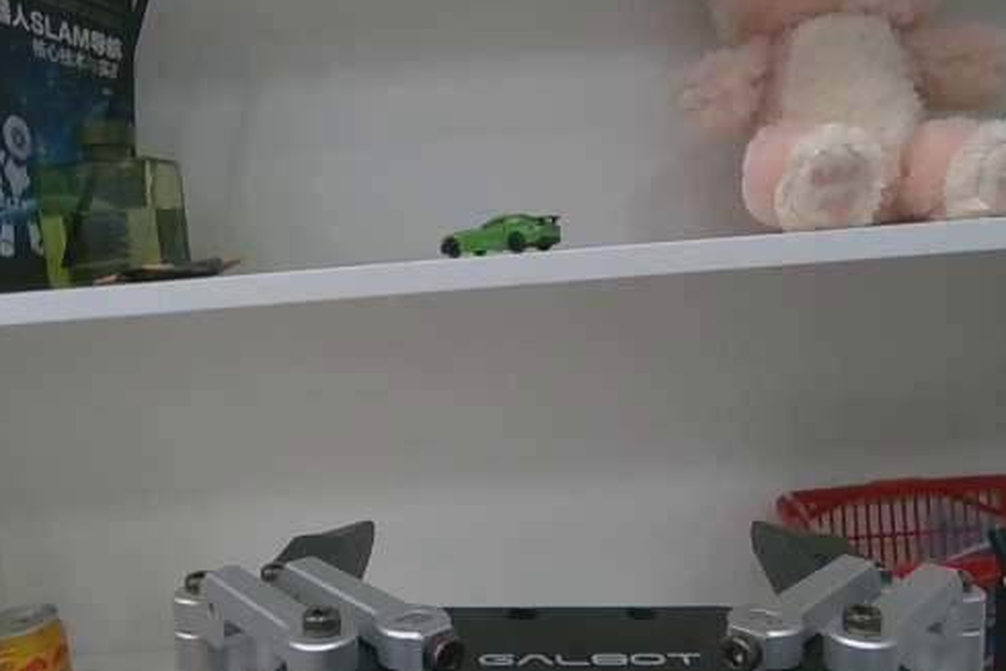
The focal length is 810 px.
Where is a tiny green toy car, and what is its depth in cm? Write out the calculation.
Location: (516, 232)
Opposite edges: (443, 238), (560, 230)
Apparent size = √((560 - 443)² + (238 - 230)²) = 117 px
Physical size ≈ 7.9 cm
Depth = focal length × physical size / apparent size = 810 × 7.9 / 117 = 54.7 cm
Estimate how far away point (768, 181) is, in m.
0.504
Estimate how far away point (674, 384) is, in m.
0.718
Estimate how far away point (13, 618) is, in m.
0.633
